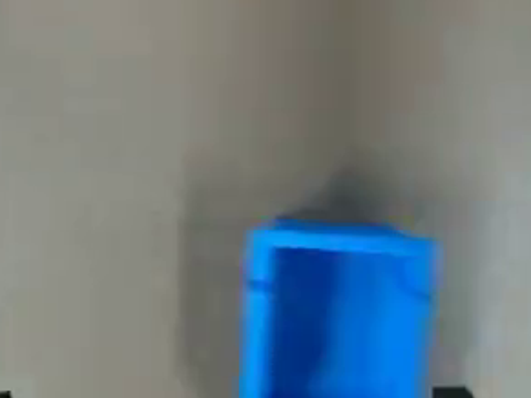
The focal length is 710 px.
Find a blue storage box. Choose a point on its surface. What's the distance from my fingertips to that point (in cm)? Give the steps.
Where the fingertips would meet: pixel (231, 393), depth ~ 15.6 cm
Blue storage box: pixel (338, 296), depth ~ 52.7 cm
Ahead = object depth - fingertip depth = 52.7 - 15.6 = 37.1 cm
Right of the fingertips ~ 5.9 cm
Down from the fingertips ~ 5.8 cm
Distance = sqrt(ahead**2 + right**2 + down**2) = sqrt(37.1**2 + 5.9**2 + 5.8**2) = 38.0 cm
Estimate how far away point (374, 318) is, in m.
0.524
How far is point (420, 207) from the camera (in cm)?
52.2
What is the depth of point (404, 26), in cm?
50.5
